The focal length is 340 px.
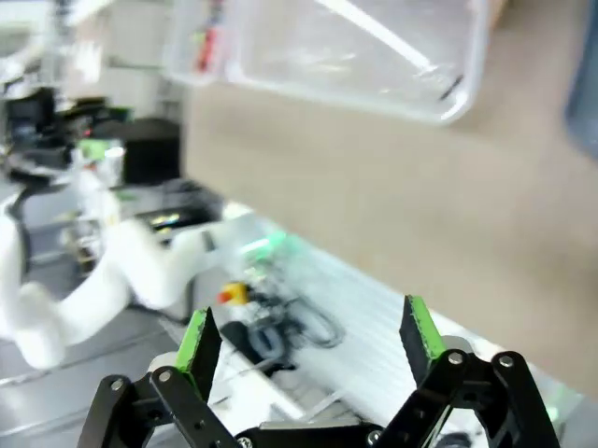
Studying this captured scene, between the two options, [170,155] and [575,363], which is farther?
[170,155]

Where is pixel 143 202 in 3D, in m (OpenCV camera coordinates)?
(-1.257, -0.237, 2.536)

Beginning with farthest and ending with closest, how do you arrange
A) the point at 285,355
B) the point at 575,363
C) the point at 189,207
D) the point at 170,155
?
the point at 189,207 > the point at 170,155 > the point at 285,355 > the point at 575,363

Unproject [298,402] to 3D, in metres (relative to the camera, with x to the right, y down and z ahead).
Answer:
(-0.003, 0.536, 0.969)

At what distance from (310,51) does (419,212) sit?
13.61 inches

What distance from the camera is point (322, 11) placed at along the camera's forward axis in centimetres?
51.8

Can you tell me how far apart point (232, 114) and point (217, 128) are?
2.63 inches

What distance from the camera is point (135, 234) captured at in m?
0.773

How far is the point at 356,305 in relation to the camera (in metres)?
0.799

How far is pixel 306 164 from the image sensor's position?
0.625 metres

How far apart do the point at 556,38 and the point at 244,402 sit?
1.248 meters

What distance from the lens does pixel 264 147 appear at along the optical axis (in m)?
0.688

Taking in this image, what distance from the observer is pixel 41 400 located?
235.0 centimetres

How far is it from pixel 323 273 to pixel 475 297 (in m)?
0.443

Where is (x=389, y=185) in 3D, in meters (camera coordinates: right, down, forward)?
(0.141, -0.073, 0.518)

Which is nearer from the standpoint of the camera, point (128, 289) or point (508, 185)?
point (508, 185)

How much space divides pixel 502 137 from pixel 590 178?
0.136 meters

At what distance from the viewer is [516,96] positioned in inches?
13.99

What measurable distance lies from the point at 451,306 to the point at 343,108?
366 millimetres

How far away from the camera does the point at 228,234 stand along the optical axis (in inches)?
34.59

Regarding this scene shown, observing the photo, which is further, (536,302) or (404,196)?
(404,196)

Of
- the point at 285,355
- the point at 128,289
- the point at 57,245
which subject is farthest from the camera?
the point at 57,245

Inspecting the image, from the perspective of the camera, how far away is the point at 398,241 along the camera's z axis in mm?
528
